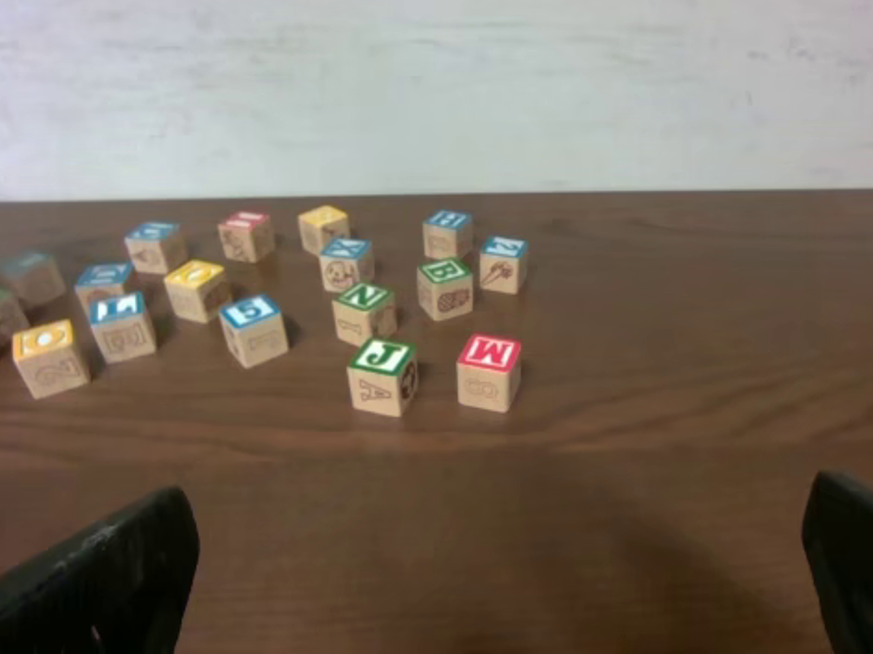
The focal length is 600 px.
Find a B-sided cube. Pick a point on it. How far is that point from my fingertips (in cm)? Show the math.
Where the fingertips would meet: pixel (485, 537), depth ≈ 9.5 cm
B-sided cube: pixel (384, 367), depth ≈ 32.7 cm
Ahead = object depth - fingertip depth = 32.7 - 9.5 = 23.2 cm
Right of the fingertips ≈ -5.5 cm
Down from the fingertips ≈ -0.7 cm
Total distance = sqrt(ahead^2 + right^2 + down^2) = sqrt(23.2^2 + (-5.5)^2 + (-0.7)^2) = 23.9 cm
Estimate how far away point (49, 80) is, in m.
0.532
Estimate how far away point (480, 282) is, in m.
0.451
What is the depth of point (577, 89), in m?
0.568
